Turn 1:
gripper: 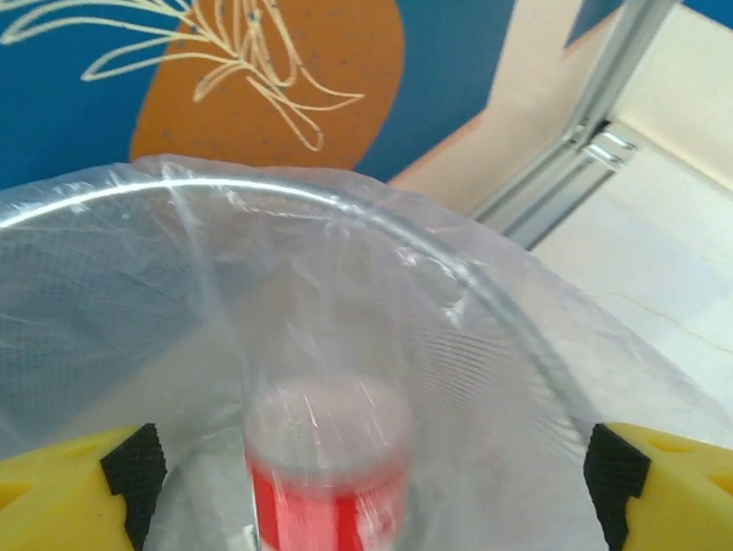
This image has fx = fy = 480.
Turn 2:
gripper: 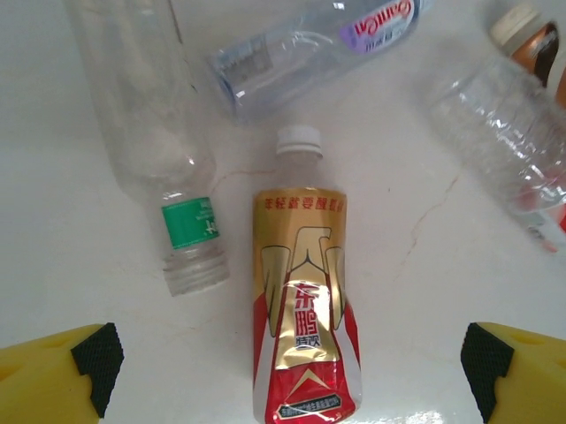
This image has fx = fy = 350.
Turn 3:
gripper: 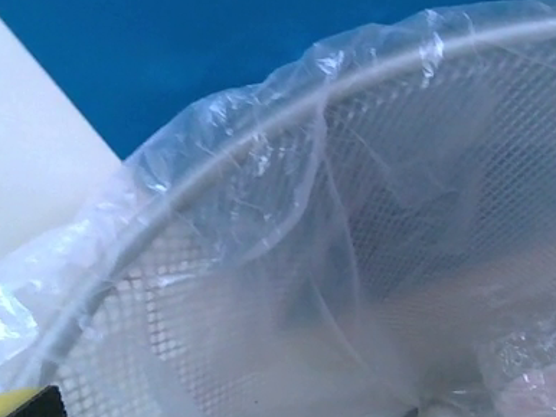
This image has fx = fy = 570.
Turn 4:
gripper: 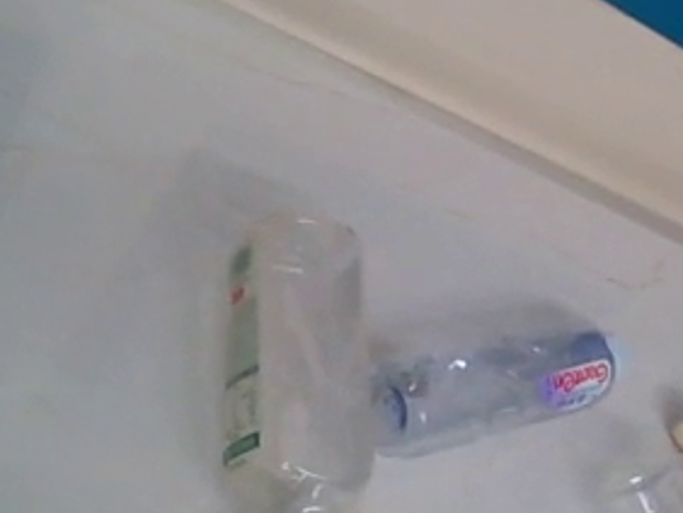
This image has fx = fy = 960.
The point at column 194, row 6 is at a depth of 60 centimetres.
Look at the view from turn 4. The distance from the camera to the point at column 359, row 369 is 46 centimetres.
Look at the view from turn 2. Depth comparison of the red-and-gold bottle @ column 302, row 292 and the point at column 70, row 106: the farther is the point at column 70, row 106.
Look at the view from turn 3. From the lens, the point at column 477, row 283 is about 21 centimetres away.
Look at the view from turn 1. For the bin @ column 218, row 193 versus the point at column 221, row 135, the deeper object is the point at column 221, row 135.
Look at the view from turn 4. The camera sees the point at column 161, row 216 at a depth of 51 centimetres.
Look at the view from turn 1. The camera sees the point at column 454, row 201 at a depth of 47 centimetres.
